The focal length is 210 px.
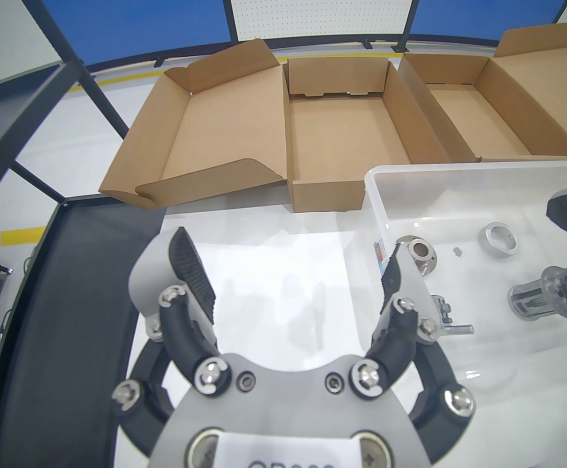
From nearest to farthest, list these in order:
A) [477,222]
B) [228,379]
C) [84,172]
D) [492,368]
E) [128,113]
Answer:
1. [228,379]
2. [492,368]
3. [477,222]
4. [84,172]
5. [128,113]

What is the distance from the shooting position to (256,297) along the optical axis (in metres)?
0.257

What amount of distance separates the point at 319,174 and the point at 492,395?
1.106ft

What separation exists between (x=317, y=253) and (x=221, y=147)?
0.215m

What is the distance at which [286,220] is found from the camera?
0.998 ft

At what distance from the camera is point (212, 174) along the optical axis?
0.243 m

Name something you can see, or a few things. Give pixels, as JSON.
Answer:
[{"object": "clear bin", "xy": [442, 168]}]

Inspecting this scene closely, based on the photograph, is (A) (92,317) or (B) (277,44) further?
(B) (277,44)

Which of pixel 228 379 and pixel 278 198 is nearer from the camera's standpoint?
pixel 228 379

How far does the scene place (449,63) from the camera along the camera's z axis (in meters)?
0.418

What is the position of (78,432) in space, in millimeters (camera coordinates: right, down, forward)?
(-311, 305, 286)

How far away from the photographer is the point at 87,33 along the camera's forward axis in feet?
3.810

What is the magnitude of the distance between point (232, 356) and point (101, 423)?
42.0 centimetres

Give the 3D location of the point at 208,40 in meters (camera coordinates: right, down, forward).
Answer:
(-0.435, -1.212, 1.246)

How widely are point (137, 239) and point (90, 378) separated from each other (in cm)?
25.9

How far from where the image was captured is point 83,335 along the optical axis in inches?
14.09

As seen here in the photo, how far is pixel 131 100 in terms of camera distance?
108.9 cm

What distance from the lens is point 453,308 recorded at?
242mm
